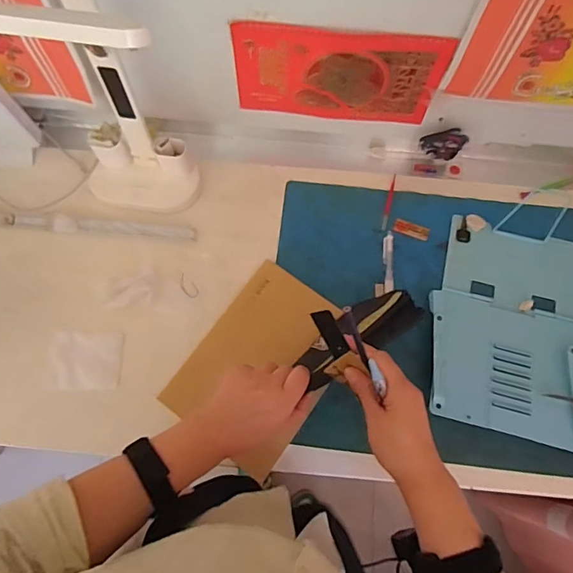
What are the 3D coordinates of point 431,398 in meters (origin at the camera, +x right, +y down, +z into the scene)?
(0.188, 0.142, 0.582)

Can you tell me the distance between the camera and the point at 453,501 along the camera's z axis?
0.40 meters

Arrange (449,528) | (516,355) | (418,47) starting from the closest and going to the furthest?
(449,528) < (418,47) < (516,355)

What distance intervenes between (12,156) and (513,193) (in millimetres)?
784

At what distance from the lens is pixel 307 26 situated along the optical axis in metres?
0.50

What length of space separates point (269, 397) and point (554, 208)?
51.3cm

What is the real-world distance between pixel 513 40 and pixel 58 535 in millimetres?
663

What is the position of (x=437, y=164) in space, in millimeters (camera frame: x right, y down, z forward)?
(245, -201, 705)

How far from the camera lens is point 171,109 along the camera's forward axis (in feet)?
2.13

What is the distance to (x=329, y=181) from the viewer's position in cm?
69.4

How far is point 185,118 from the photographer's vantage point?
673mm

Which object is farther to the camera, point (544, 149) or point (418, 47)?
point (544, 149)

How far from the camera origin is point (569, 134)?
0.64m

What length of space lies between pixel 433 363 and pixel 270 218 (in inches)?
12.30

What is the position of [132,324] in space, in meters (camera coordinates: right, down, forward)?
(-0.214, 0.049, 0.622)

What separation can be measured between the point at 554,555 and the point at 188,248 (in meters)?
1.07

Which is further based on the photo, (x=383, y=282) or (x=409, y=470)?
(x=383, y=282)

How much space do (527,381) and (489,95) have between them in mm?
384

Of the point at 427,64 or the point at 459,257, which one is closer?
the point at 427,64

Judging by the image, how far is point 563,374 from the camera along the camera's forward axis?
23.20 inches

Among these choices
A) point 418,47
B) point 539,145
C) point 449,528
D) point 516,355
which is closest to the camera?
point 449,528

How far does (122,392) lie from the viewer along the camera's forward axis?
1.989 feet

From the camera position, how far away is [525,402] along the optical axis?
0.58m
